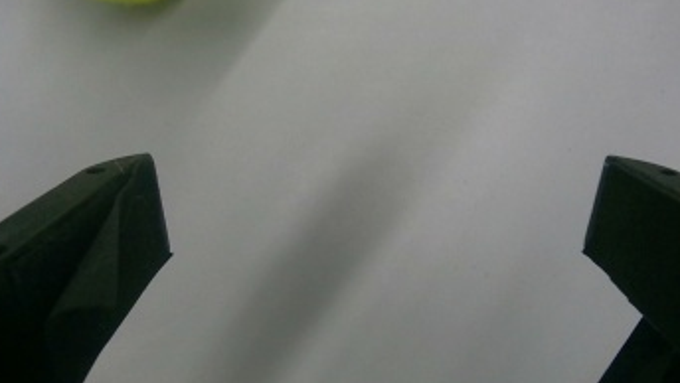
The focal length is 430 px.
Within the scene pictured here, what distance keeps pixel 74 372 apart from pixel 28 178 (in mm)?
119

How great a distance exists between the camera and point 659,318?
0.239 ft

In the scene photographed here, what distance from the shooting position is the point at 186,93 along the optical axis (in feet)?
0.517

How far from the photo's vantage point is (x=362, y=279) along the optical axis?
16.8 cm

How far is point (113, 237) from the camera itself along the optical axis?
72 mm

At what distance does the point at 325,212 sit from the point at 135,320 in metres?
0.080

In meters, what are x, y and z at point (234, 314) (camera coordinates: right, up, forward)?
(-0.040, -0.047, 0.164)

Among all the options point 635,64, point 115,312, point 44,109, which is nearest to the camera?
point 115,312

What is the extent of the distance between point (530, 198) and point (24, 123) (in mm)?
190

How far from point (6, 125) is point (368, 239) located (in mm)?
134

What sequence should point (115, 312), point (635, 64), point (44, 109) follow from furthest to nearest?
point (635, 64) → point (44, 109) → point (115, 312)

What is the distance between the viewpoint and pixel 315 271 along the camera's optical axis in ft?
0.544

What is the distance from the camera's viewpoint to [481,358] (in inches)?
6.84

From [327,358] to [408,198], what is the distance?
0.070 meters

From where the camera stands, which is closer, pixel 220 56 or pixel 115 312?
pixel 115 312

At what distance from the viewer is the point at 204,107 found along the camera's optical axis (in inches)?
6.24

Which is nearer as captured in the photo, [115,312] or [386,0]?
[115,312]

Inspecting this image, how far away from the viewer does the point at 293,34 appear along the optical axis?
0.160 metres

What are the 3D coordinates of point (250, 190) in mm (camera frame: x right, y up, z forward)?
(-33, 0, 162)

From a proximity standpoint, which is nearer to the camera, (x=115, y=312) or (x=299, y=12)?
(x=115, y=312)

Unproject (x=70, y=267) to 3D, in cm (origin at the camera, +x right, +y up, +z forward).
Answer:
(-3.9, -1.1, 6.3)

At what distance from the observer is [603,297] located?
17.8 cm

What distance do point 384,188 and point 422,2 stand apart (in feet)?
0.239
